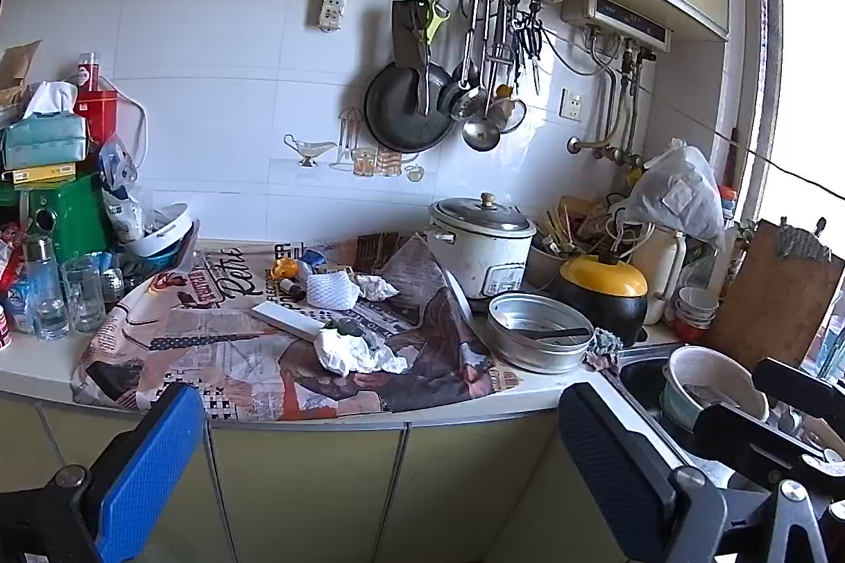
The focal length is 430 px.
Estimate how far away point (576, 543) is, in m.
0.61
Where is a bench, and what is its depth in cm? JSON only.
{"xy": [32, 364], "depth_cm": 50.1}
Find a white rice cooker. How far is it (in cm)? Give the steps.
Pixel: (481, 249)
Edge pixels: (432, 254), (532, 239)
Apparent size = √((532 − 432)² + (254 − 239)²) = 101 px
True size ≈ 21.1 cm
Depth = focal length × true size / apparent size = 430 × 21.1 / 101 = 89.8 cm
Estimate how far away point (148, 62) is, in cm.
79.4
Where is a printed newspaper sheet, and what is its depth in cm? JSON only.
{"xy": [214, 345], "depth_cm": 66.1}
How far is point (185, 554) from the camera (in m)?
0.73
